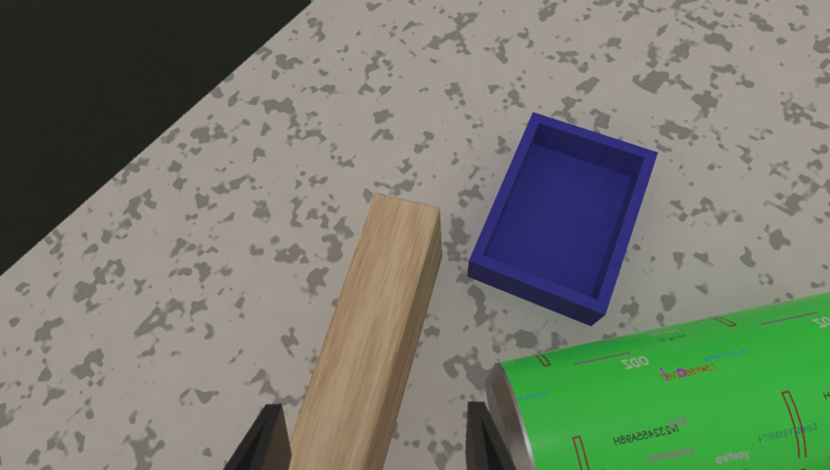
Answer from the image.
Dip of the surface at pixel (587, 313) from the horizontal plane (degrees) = 89
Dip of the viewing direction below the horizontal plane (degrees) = 68
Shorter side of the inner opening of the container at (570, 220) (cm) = 4.3
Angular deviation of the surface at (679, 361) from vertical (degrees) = 59
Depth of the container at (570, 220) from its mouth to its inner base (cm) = 1.6
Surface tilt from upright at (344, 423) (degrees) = 90
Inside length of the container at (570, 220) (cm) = 6.2
